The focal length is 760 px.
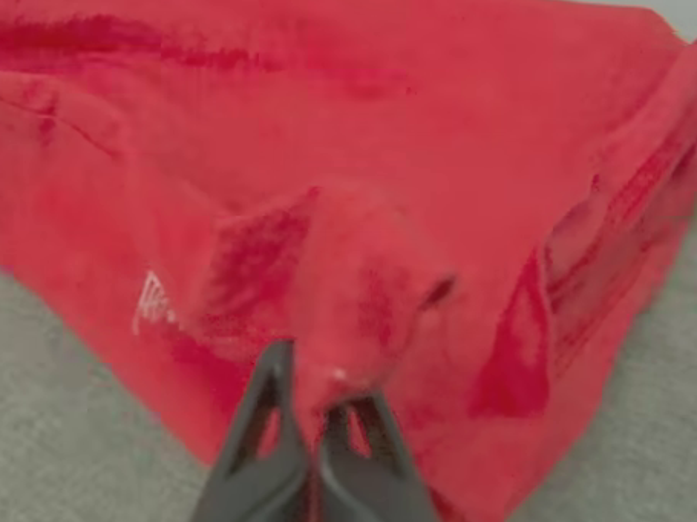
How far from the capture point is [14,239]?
8.65 inches

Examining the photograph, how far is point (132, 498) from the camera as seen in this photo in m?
0.18

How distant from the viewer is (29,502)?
7.21 inches

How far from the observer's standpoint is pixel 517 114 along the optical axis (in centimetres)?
24.5

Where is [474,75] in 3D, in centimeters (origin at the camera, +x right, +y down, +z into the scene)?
(4.0, -6.0, 25.4)

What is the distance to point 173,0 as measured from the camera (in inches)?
10.62

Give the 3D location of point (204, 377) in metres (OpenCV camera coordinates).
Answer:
(-0.031, 0.025, 0.161)

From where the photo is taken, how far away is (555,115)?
24.5 cm

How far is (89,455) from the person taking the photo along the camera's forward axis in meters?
0.19

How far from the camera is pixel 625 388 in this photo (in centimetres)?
20.7

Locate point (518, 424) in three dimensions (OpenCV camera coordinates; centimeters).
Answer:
(3.8, 3.7, 16.9)

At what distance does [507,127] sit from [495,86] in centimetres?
1.8

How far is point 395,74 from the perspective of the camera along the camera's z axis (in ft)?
0.84
